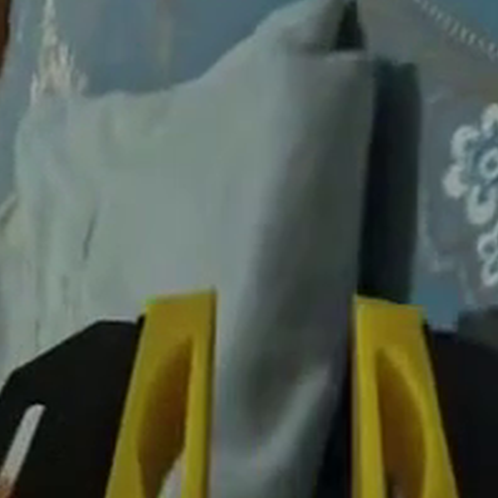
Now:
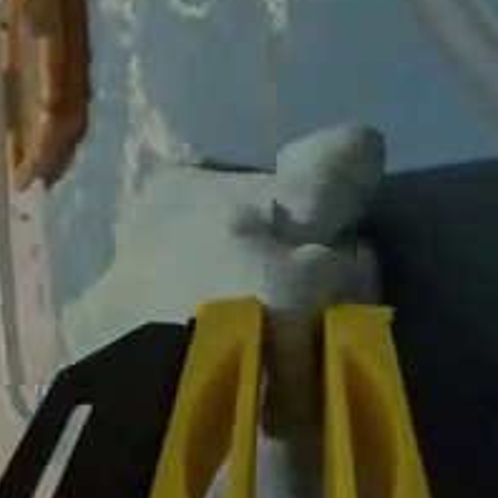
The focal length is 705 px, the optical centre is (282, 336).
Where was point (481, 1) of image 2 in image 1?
out of view
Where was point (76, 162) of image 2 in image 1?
out of view
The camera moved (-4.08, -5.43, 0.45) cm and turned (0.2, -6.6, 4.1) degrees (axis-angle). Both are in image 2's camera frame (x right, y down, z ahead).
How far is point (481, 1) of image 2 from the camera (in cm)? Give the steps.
Same point in image 1: out of view, so can't triangulate
Estimated depth ≈ 30.0 cm
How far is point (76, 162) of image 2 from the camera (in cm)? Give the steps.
Same point in image 1: out of view, so can't triangulate
Estimated depth ≈ 111.2 cm
